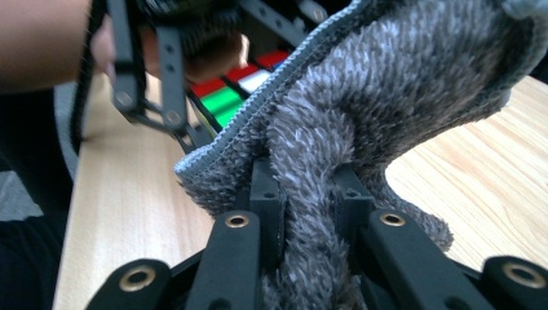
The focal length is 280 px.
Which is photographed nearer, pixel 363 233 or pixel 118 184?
pixel 363 233

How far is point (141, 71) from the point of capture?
138 millimetres

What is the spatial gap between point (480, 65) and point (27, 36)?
12.05 inches

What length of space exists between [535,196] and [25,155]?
602mm

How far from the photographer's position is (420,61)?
7.9 centimetres

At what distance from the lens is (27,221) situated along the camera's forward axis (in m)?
0.306

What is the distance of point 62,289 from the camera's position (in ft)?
0.624

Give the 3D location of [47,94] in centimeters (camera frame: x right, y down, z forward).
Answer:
(-29.5, -8.0, 36.4)

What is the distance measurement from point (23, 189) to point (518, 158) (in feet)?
4.612

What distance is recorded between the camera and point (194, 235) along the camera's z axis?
220 millimetres

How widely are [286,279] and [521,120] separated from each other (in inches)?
15.70

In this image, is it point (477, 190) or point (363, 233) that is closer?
point (363, 233)

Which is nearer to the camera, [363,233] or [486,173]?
[363,233]

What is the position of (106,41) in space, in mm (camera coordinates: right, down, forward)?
(-86, -59, 144)

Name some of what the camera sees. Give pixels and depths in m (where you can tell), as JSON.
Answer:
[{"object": "cube", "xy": [242, 88]}, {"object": "cloth", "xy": [362, 122], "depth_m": 0.088}]

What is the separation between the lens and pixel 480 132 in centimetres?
31.6

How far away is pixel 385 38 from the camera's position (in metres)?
0.080

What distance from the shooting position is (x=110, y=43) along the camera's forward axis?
0.464 ft
